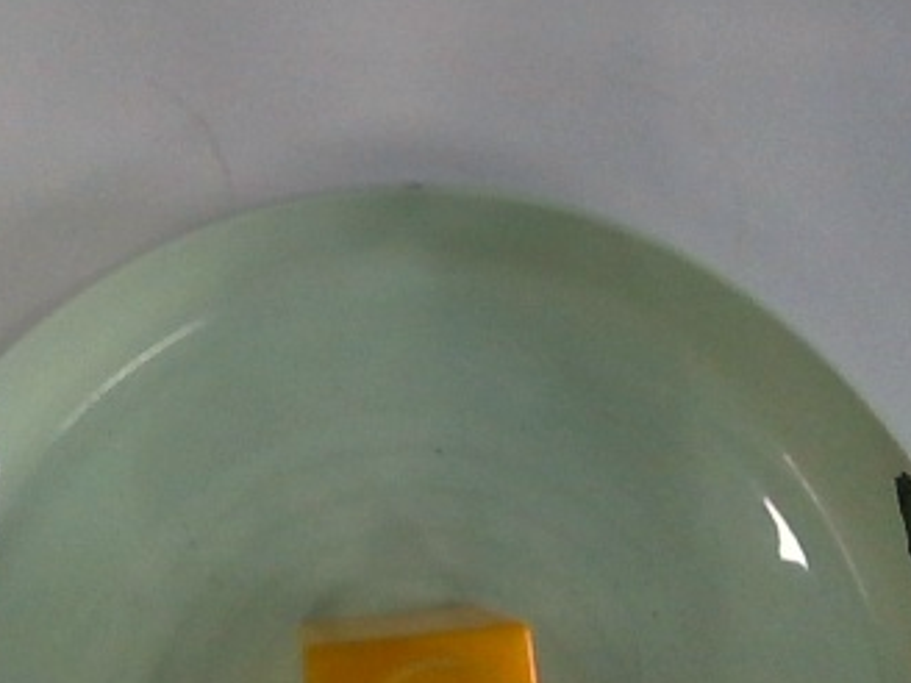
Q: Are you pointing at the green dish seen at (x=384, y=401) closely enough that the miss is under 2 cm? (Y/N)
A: N
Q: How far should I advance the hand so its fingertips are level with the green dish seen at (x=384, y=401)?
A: 7.2 cm
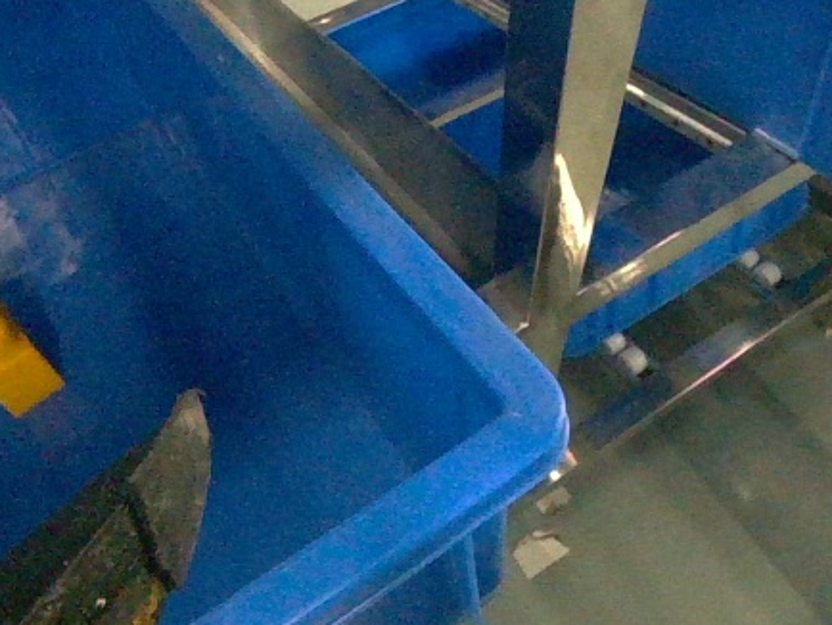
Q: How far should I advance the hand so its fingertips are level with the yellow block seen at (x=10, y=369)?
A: 25.7 cm
